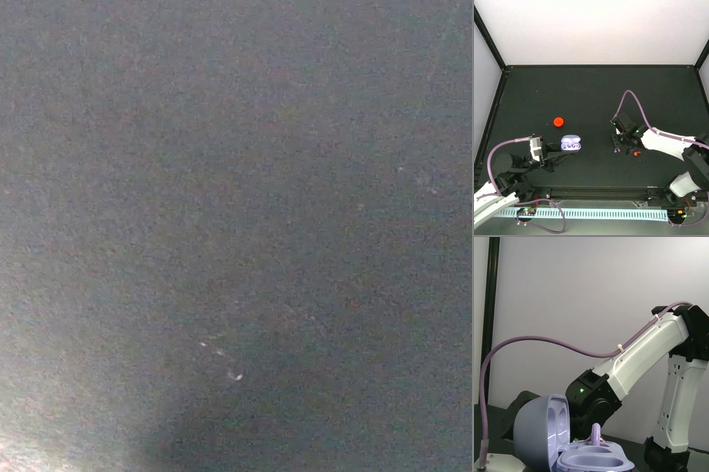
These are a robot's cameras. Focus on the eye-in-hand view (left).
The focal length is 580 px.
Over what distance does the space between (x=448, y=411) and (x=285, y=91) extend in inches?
3.01

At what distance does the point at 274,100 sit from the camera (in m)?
0.132

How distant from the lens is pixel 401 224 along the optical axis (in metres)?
0.133

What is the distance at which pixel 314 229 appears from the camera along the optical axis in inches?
5.17

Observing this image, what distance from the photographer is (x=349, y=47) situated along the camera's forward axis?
0.134 metres

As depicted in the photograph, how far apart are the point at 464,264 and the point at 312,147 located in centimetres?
4.0

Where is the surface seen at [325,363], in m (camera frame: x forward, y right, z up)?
(0.130, 0.019, -0.027)

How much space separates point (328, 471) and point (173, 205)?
6.6 cm

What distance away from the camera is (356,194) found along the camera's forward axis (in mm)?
132

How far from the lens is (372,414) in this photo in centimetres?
13.0

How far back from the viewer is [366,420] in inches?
5.12

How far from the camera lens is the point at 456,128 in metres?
0.135

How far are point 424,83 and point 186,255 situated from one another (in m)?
0.063

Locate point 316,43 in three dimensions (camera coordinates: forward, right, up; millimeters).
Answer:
(133, 17, 42)

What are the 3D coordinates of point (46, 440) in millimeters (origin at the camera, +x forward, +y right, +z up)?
(124, -43, -47)

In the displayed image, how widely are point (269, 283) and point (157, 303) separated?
0.081 ft

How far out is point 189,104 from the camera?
5.15 inches
